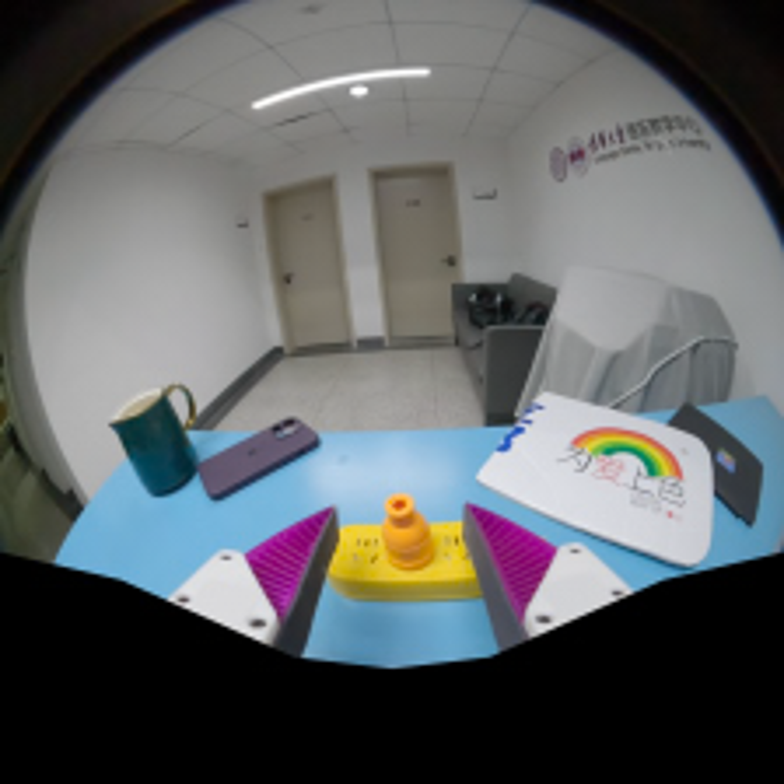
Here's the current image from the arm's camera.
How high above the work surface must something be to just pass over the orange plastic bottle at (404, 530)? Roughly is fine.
9cm
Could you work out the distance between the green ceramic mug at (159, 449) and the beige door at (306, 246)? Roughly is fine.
349cm
